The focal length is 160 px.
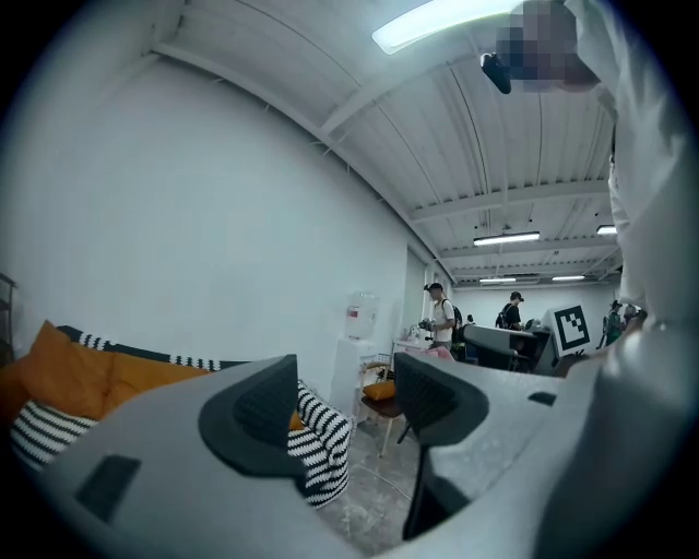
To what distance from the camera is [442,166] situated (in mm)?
1751

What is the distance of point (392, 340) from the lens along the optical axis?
237.1 cm

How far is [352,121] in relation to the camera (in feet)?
4.488

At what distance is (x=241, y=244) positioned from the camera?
1.024 meters

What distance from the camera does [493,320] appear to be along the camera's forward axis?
4.004 metres

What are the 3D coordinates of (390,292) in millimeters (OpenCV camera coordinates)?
(639, 249, 2395)

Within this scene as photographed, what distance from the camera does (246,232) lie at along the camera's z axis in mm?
1049

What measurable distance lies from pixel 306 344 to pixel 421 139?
2423 mm

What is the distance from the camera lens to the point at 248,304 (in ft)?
3.362

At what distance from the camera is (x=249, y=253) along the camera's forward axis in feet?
3.477

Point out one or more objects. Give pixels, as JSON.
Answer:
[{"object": "water dispenser", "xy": [358, 326]}]

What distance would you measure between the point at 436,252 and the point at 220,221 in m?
4.331

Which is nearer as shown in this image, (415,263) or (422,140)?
(422,140)

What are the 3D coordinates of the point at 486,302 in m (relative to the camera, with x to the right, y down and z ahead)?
(4.342, 0.868, 4.240)

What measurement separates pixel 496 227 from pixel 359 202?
120.04 inches

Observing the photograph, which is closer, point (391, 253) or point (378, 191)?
point (378, 191)

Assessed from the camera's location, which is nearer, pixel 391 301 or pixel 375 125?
pixel 375 125

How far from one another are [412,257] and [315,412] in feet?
11.789
